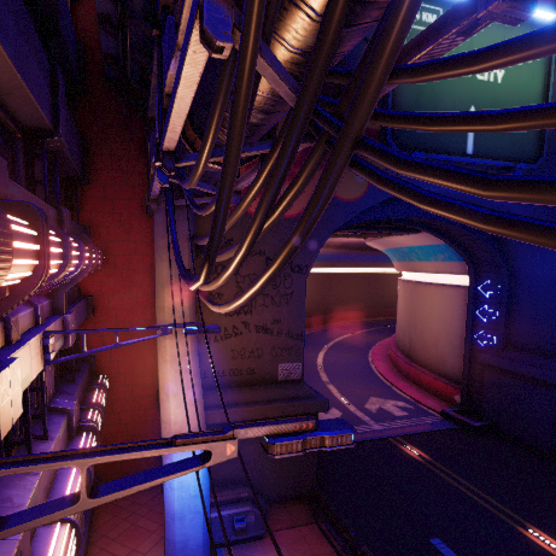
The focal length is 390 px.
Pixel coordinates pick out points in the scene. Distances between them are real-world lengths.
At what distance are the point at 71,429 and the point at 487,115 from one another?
32.4 ft

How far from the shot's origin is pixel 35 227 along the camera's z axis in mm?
4238

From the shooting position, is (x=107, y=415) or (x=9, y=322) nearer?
(x=9, y=322)

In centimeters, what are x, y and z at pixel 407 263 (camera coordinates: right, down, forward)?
(1018, -100, 3172)

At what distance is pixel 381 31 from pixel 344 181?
12310mm

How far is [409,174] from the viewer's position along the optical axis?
8.84ft

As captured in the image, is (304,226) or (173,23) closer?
(304,226)

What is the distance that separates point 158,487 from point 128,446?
1445 centimetres

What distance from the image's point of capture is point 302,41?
3.59 meters

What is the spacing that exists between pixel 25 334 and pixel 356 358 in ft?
112

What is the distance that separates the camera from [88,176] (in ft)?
44.4

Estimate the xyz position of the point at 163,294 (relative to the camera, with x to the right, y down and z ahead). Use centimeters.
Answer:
(-336, 53, 1102)

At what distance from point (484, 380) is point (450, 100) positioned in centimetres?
1515

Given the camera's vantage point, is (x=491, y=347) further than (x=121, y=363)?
Yes

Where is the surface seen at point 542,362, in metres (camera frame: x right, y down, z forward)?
(12.88, 4.24, 19.60)

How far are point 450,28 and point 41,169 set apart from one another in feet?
29.1

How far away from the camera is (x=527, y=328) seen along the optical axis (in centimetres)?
2062

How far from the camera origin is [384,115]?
3.49 meters

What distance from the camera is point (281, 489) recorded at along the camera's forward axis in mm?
13947

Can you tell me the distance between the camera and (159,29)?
21.8 ft

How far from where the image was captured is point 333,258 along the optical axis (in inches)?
2289

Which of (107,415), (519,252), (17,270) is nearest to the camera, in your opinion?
(17,270)

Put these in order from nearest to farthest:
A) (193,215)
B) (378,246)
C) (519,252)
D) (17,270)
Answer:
(17,270) → (193,215) → (519,252) → (378,246)
